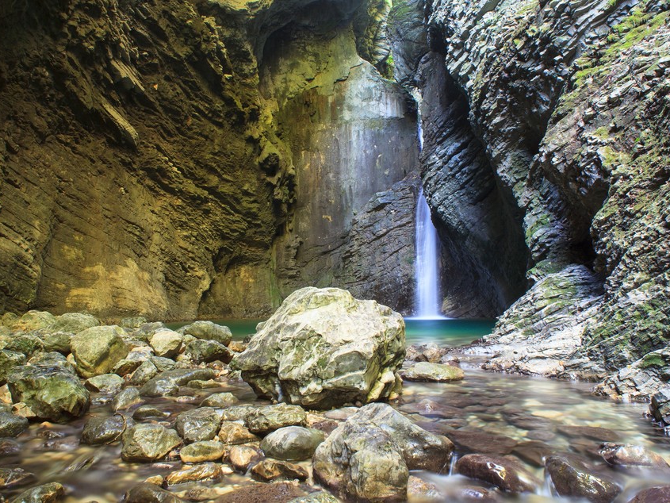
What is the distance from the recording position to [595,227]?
7603 mm

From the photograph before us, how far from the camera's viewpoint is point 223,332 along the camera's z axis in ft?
27.7

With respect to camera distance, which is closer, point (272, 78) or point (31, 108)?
point (31, 108)

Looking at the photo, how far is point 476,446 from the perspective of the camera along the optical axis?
10.3 feet

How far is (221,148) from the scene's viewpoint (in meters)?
19.5

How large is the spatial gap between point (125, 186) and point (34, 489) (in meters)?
15.7

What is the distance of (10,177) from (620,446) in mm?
14197

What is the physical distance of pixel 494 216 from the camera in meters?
15.7

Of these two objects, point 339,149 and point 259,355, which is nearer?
point 259,355

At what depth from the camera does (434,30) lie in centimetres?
1868

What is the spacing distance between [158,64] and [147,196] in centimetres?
553

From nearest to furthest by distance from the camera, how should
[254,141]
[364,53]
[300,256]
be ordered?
[254,141] < [300,256] < [364,53]

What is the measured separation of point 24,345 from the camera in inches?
239

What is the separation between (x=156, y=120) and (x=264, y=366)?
1615 centimetres

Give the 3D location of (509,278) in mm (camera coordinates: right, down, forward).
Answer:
(6580, 1006, 15370)

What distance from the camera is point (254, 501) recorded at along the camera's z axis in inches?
92.5

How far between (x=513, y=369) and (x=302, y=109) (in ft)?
79.4

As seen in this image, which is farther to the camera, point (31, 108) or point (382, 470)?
point (31, 108)

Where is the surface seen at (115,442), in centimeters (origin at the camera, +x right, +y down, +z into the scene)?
(-181, 157, 323)

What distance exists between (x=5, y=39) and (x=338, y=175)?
736 inches

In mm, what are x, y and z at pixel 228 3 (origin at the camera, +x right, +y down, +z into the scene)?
(-4758, -11059, 17686)

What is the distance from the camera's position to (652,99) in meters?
7.07

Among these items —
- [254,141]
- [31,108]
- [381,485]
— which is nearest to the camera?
[381,485]
